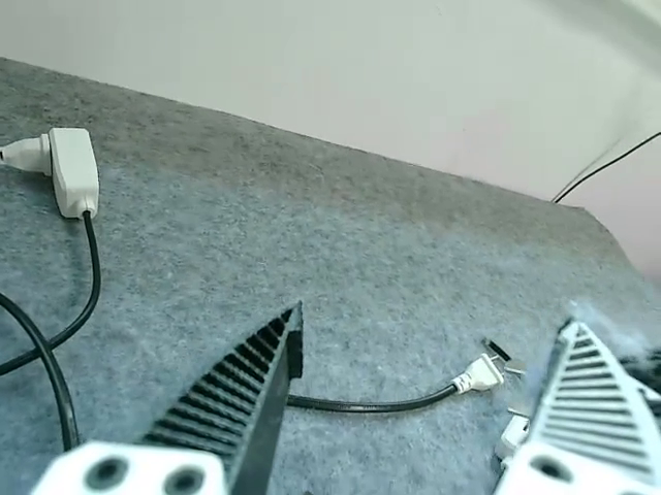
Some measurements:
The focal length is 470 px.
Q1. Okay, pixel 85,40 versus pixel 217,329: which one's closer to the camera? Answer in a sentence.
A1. Of pixel 85,40 and pixel 217,329, nearest the camera position is pixel 217,329.

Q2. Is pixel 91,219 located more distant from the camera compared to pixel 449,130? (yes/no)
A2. No.

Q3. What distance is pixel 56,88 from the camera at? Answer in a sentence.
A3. Measured from the camera, pixel 56,88 is 0.298 metres away.

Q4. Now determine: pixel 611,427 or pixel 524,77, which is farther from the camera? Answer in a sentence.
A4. From the camera's viewpoint, the farther of pixel 611,427 and pixel 524,77 is pixel 524,77.

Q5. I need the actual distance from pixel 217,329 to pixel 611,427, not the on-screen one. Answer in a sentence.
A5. The distance of pixel 217,329 from pixel 611,427 is about 0.183 metres.

